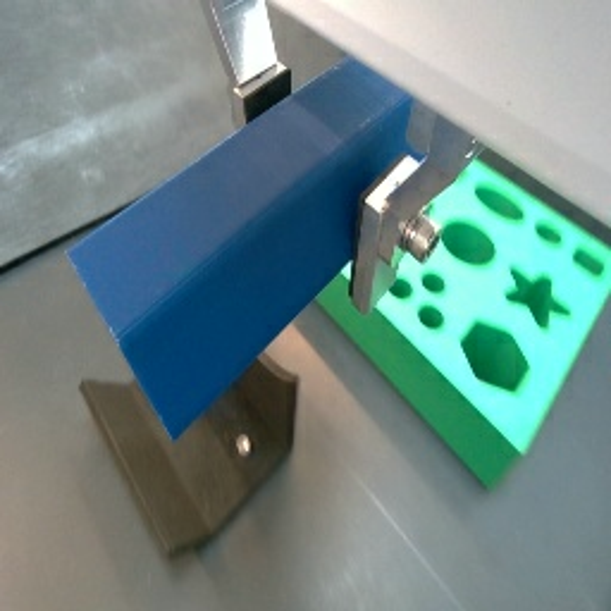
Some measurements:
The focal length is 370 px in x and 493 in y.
How much farther than point 208,180 is point 25,130 from the camera? about 0.258 m
How much farther than point 423,488 is point 134,158 from the camera? about 0.143 m
How much farther than point 457,256 is point 533,189 from the camera? about 0.088 m
What's the distance to point 139,485 from the camera position? about 0.235 m
